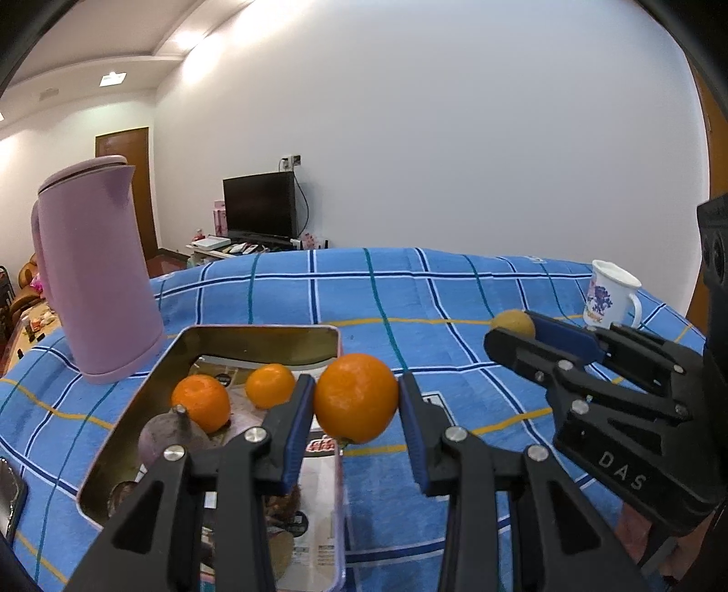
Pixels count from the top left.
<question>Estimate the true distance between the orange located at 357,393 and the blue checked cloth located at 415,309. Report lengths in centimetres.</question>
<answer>I'd say 24.2 centimetres.</answer>
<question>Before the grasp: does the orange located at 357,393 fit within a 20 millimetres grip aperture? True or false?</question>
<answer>False.</answer>
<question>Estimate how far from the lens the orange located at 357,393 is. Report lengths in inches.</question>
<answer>Estimated at 4.1 inches.</answer>
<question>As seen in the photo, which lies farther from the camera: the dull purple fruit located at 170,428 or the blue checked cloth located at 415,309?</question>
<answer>The blue checked cloth is deeper.</answer>
